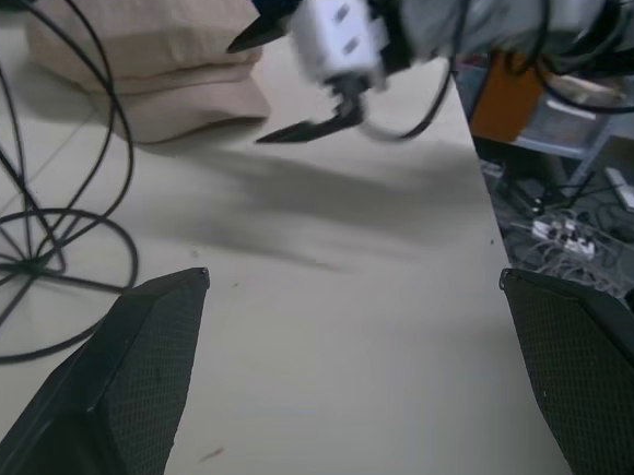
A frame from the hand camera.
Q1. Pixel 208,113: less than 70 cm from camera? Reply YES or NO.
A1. YES

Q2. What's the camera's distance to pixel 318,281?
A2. 31.7 cm, roughly.

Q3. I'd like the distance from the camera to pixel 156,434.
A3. Its depth is about 6.9 cm.

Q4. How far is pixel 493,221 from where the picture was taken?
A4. Its depth is about 39.6 cm.

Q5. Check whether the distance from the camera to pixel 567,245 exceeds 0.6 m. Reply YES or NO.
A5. YES

